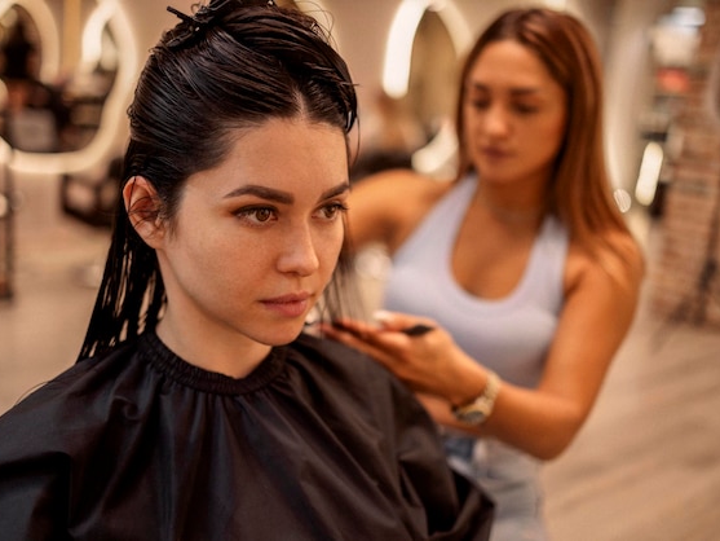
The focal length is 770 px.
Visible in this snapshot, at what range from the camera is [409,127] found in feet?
18.9

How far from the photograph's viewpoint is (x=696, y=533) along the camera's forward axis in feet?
7.59

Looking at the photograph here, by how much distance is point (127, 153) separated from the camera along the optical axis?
2.57 feet

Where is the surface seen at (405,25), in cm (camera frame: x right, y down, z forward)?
(34, -185, 580)

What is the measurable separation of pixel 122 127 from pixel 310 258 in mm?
4401

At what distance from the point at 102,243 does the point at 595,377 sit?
13.6 feet

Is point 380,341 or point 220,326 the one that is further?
point 380,341

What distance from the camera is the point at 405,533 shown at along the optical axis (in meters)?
0.84

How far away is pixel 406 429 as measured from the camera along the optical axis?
985 millimetres

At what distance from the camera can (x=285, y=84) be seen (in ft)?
2.34

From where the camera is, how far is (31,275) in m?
4.09

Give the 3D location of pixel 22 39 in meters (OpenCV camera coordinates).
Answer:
(-1.88, -1.28, 4.22)

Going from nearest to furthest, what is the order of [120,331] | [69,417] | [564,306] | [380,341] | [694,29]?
[69,417] → [120,331] → [380,341] → [564,306] → [694,29]

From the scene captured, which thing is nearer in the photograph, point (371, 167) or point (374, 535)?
point (374, 535)

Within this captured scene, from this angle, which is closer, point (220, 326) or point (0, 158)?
point (220, 326)

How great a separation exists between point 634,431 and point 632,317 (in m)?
1.86

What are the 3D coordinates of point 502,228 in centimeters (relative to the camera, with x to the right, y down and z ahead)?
(25, -7, 133)

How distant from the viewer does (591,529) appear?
2273mm

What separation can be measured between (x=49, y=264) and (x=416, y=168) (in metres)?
2.95

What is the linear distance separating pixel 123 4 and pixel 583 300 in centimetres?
409

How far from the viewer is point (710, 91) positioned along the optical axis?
388cm

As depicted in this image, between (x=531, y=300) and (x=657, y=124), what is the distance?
294 inches

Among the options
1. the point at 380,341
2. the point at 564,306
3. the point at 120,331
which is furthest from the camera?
the point at 564,306
